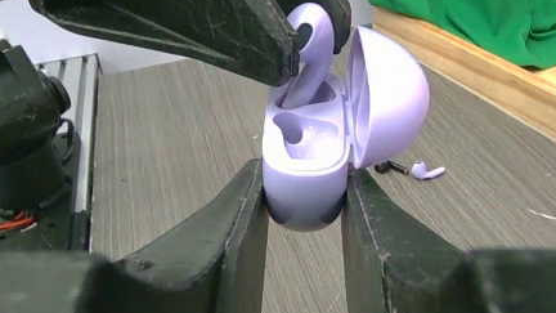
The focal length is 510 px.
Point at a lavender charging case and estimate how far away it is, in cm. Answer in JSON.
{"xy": [328, 124], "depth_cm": 12.5}
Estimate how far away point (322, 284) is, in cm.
38.1
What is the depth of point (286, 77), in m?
0.119
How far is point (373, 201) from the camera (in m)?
0.108
